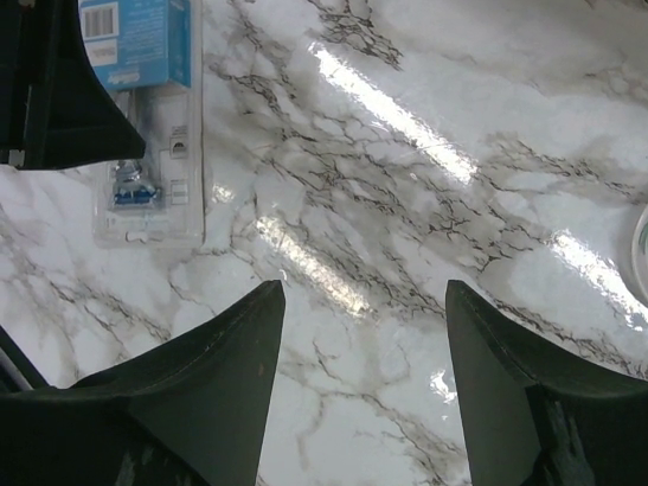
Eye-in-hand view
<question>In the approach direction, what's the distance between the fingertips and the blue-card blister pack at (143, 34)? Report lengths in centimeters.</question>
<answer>About 24cm.</answer>
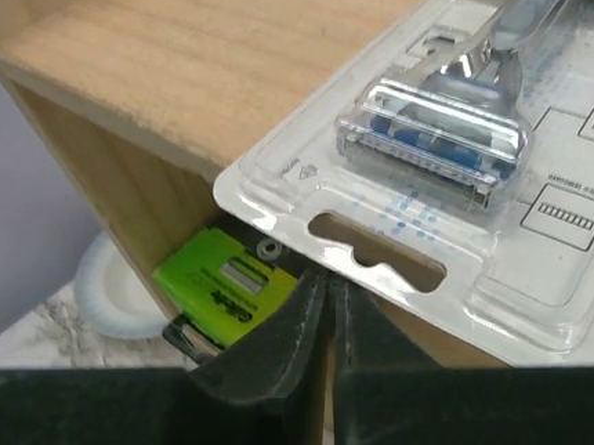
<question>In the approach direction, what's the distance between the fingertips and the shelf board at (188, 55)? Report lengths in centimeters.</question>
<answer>About 9cm.</answer>
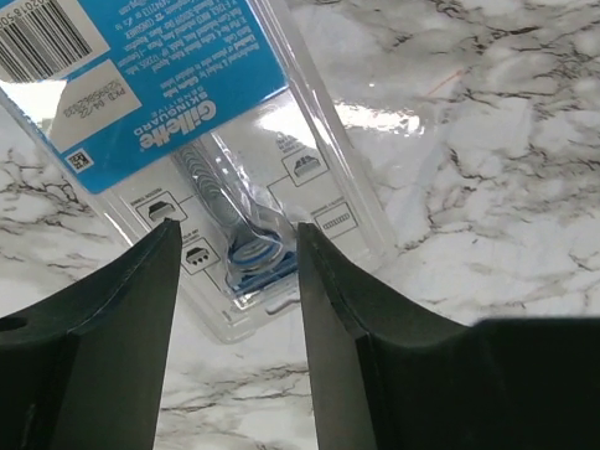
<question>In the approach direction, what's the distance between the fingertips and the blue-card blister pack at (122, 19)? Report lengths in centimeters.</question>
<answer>About 5cm.</answer>
